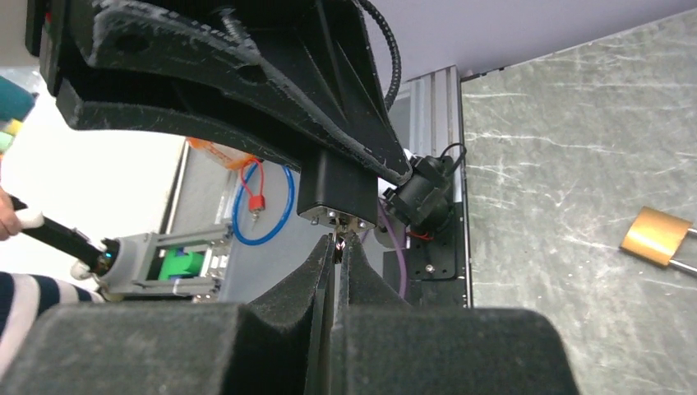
Query: Lateral offset direction of the brass padlock at column 657, row 234 relative to the TCP: left or right? Tell me briefly.
Result: Right, as far as I can tell.
Query: Forward distance along the tool axis, fingertips to the brass padlock at column 657, row 234? Tell me briefly.
Result: Around 13.7 cm to go.
